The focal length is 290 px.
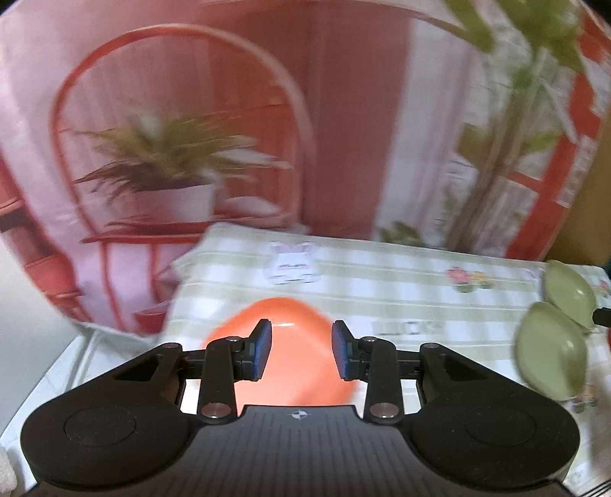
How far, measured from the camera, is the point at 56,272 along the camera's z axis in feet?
1.88

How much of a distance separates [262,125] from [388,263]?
271mm

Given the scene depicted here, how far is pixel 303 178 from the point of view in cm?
44.6

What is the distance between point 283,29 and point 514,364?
1.682 feet

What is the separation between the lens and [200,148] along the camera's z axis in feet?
1.32

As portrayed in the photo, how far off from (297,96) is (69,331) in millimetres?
1044

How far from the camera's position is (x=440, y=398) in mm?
59

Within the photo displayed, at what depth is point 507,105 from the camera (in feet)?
0.95

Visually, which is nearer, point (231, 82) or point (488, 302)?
point (231, 82)

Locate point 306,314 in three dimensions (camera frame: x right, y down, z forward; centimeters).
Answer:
(0.8, 6.1, 30.6)

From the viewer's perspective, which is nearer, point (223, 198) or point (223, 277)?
point (223, 277)

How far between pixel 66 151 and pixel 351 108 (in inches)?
19.67

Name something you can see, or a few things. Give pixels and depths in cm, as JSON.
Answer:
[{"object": "orange bowl", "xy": [283, 356], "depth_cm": 28.2}, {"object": "printed backdrop", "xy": [191, 115], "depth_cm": 35.9}, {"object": "green checked tablecloth", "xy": [382, 283], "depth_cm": 37.4}]

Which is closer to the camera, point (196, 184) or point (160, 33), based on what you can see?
point (160, 33)

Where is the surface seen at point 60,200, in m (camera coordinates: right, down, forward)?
(-0.505, -0.122, 0.439)

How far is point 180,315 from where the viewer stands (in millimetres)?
313

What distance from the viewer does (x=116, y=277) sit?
55.6cm

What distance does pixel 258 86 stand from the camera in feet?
1.08
